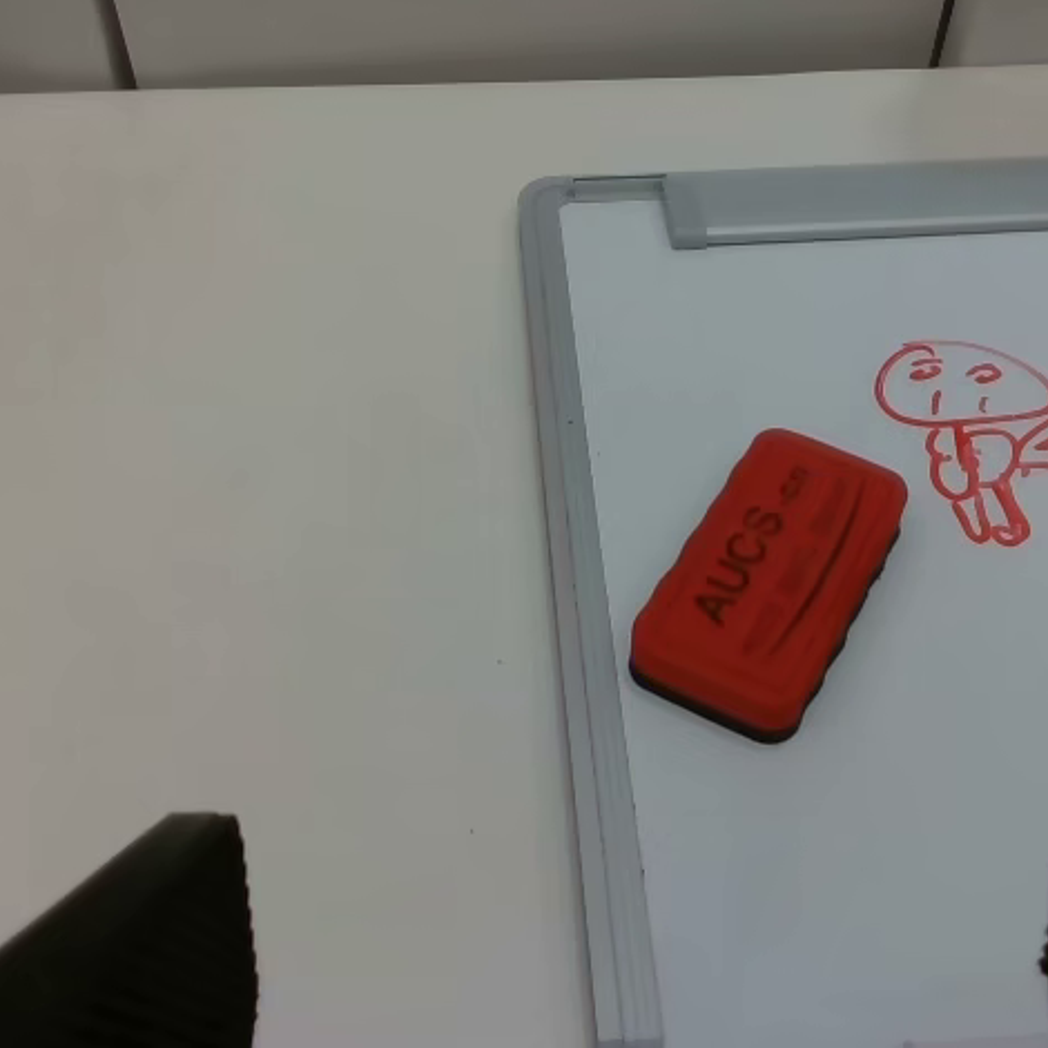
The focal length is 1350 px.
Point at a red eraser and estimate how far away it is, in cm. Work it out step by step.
Location: (772, 583)
Opposite edges: (689, 538), (849, 621)
Span in pixels = √((849 - 689)² + (621 - 538)²) = 180 px
Actual span ≈ 5.8 cm
Depth = focal length × actual span / span in pixels = 1350 × 5.8 / 180 = 43.5 cm
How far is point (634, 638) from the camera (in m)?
0.42
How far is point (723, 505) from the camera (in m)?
0.45
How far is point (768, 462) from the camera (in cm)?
46.4
